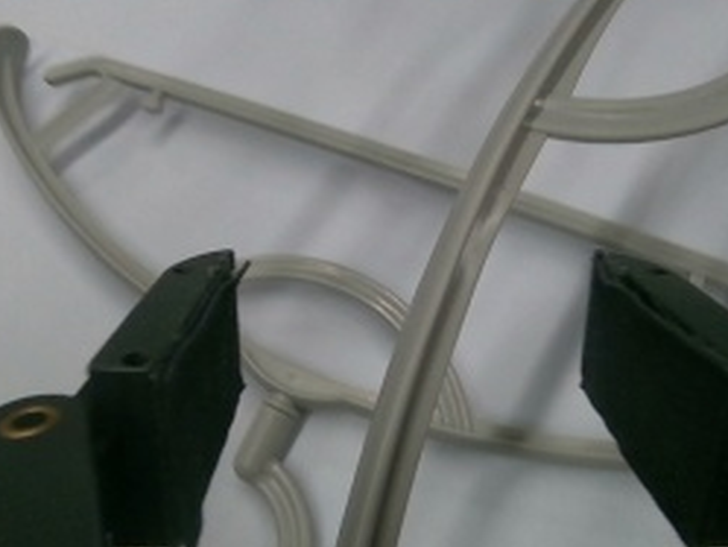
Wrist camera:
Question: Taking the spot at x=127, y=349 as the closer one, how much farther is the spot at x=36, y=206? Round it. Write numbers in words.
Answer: Twenty centimetres

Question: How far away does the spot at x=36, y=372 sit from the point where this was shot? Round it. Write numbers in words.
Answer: Twenty-four centimetres

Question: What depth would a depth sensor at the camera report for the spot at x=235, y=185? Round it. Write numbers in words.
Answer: Twenty-seven centimetres

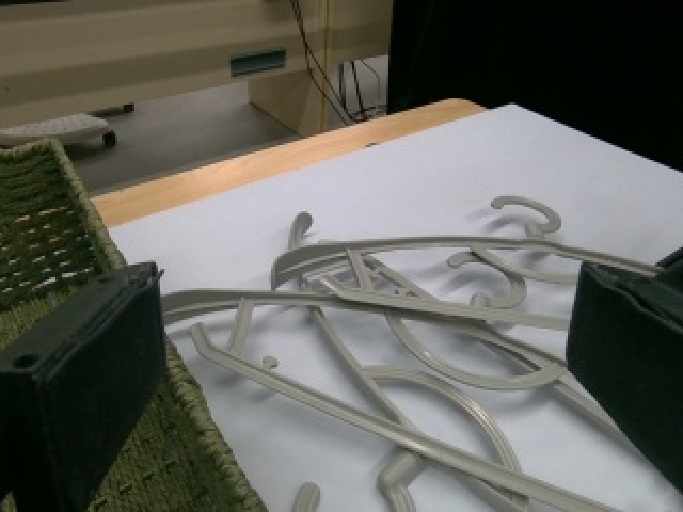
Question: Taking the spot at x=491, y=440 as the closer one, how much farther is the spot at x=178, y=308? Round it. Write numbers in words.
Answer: Four centimetres

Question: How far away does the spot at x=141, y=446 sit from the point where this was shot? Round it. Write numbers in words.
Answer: Twenty-six centimetres

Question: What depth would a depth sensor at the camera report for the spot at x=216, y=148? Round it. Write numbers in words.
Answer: One hundred eighty-one centimetres

